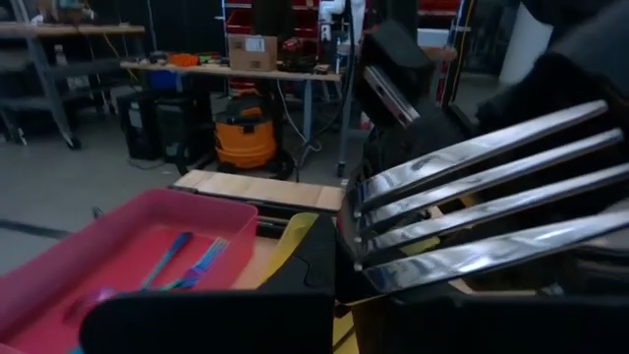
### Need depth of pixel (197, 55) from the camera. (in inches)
103.0 in

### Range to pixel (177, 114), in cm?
244.4 cm

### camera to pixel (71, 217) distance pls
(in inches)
74.3 in

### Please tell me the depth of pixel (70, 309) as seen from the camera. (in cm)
34.8 cm

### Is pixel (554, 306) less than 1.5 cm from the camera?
nope

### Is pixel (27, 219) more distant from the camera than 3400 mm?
nope

